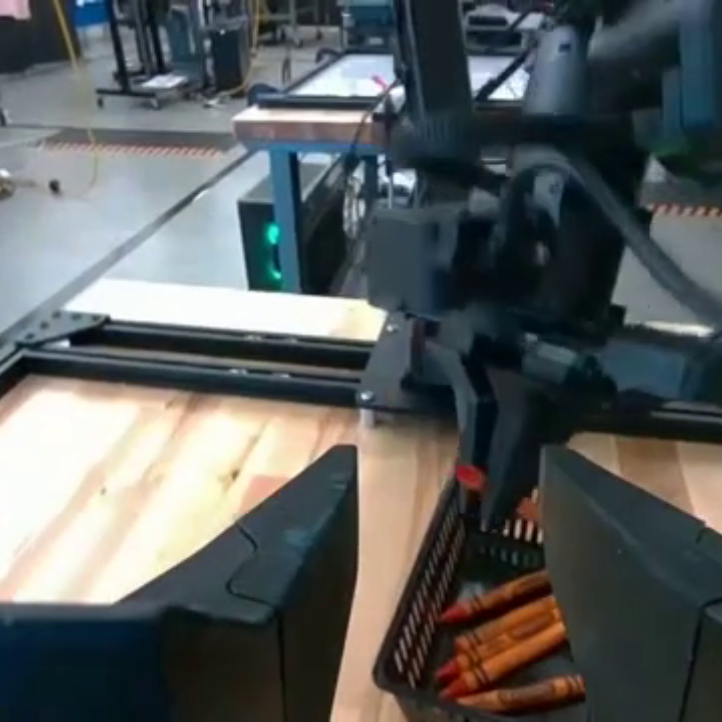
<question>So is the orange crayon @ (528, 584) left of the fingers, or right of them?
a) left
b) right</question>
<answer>b</answer>
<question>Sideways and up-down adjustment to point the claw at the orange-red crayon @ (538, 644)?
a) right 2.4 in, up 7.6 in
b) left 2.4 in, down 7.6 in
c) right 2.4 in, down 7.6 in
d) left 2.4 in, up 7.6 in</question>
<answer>c</answer>
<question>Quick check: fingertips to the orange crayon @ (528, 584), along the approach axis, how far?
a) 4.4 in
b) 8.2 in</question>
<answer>b</answer>
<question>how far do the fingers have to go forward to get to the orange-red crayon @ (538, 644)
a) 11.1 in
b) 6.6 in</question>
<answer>b</answer>
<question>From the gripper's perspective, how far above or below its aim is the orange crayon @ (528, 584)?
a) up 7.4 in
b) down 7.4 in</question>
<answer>b</answer>
